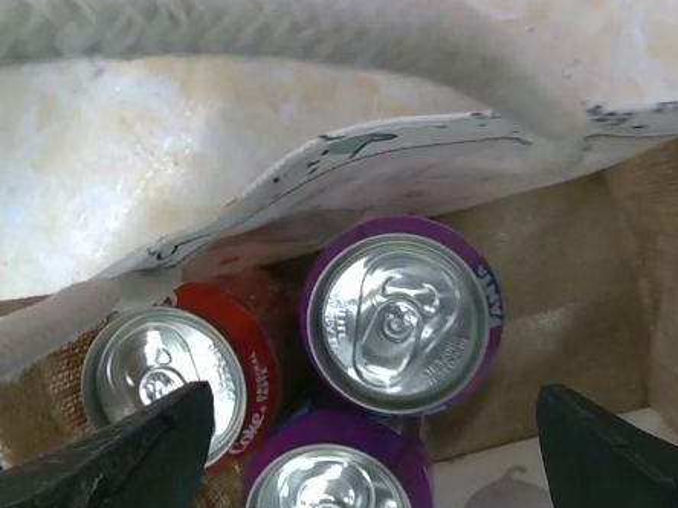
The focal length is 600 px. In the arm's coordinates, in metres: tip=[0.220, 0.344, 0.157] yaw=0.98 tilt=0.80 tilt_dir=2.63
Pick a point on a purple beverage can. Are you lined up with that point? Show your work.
Purple beverage can: pixel (402, 316)
Spot straight below the gripper: (385, 369)
Offset right in the picture ~ 0.004 m
Offset up in the picture ~ 0.016 m
Picture right, in the arm's axes = (cos(yaw), sin(yaw)) = (cos(0.98), sin(0.98)) = (0.557, 0.830)
Picture up, in the arm's axes = (-sin(yaw), cos(yaw)) = (-0.830, 0.557)
Move = offset right * picture right + offset up * picture up = 0.004 * (0.557, 0.830) + 0.016 * (-0.830, 0.557) = (-0.011, 0.012) m
Goal = tip + move = (0.220, 0.344) + (-0.011, 0.012) = (0.209, 0.356) m
Length of the move = sqrt((-0.011)**2 + 0.012**2) = 0.016 m
Lined up (within 0.02 m)? 0.016 < 0.02, so yes
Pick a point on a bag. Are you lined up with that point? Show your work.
Bag: pixel (585, 189)
Spot straight below the gripper: (385, 369)
Offset right in the picture ~ 0.084 m
Offset up in the picture ~ 0.067 m
Picture right, in the arm's axes = (cos(yaw), sin(yaw)) = (cos(0.98), sin(0.98)) = (0.557, 0.830)
Picture up, in the arm's axes = (-sin(yaw), cos(yaw)) = (-0.830, 0.557)
Move = offset right * picture right + offset up * picture up = 0.084 * (0.557, 0.830) + 0.067 * (-0.830, 0.557) = (-0.009, 0.107) m
Goal = tip + move = (0.220, 0.344) + (-0.009, 0.107) = (0.211, 0.451) m
Length of the move = sqrt((-0.009)**2 + 0.107**2) = 0.107 m
Lined up (within 0.02 m)? 0.107 >= 0.02, so no
